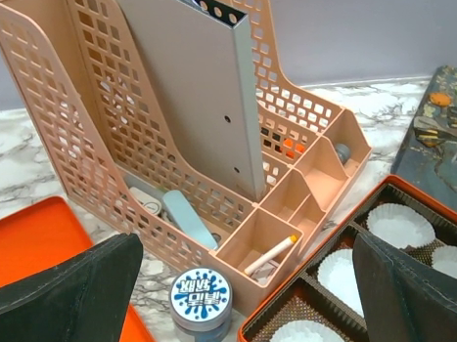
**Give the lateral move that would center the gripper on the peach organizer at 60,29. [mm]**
209 millimeters to the left

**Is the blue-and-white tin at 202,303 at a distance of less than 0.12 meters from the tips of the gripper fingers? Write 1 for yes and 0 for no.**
0

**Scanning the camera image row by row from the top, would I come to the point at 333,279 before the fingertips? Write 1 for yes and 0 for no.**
0

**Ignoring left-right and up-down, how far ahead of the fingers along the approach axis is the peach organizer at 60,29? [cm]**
approx. 31.4 centimeters

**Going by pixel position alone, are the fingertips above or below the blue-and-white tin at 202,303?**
above

